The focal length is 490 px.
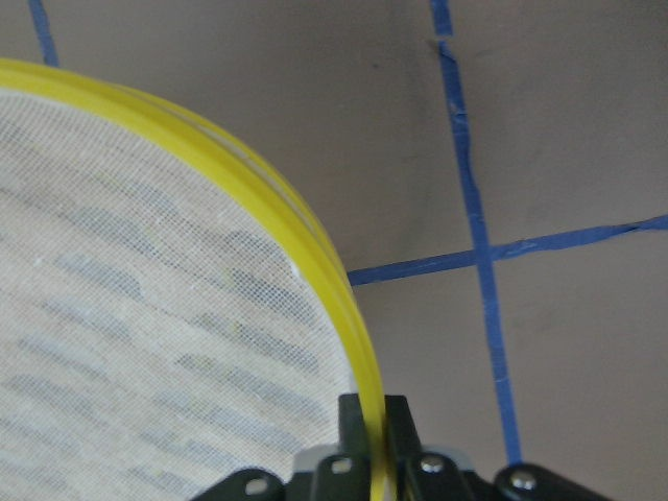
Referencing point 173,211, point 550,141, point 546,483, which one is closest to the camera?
point 546,483

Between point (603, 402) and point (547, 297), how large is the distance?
0.079 metres

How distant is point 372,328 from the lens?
31.5 centimetres

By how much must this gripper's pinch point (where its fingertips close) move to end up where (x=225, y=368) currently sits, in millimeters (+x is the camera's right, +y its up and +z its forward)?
(-49, 18, 4)

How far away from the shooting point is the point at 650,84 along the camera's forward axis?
10.96 inches

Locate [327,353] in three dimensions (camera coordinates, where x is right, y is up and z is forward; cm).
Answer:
(-0.3, -3.3, 15.4)

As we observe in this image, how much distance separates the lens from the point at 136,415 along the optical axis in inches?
6.94

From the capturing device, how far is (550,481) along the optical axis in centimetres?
10.5

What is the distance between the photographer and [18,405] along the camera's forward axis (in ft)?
0.579

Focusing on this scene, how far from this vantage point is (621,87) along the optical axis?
11.02 inches

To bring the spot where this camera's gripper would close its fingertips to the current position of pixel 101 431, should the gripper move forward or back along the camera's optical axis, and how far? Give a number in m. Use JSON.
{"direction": "forward", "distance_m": 0.019}

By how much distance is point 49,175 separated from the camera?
5.68 inches

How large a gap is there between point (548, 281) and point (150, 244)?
9.46 inches

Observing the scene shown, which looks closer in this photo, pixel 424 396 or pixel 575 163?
pixel 575 163

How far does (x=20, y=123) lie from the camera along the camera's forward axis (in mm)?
136

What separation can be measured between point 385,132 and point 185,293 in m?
0.180

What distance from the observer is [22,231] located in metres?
0.155

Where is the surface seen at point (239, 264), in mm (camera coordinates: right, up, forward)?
(-30, -4, 151)

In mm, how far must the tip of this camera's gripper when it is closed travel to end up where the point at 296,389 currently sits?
27

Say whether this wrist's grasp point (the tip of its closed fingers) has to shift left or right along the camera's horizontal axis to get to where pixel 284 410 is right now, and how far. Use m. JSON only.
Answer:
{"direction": "left", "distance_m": 0.029}

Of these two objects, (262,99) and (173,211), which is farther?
(262,99)

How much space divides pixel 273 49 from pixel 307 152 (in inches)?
2.52

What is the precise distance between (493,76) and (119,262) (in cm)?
23.2

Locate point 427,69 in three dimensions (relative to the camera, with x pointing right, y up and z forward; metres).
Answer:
(0.054, 0.107, 0.287)

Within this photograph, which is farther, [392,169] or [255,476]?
[392,169]

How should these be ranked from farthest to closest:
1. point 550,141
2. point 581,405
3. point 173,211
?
point 581,405 > point 550,141 > point 173,211

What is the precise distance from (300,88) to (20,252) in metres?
0.187
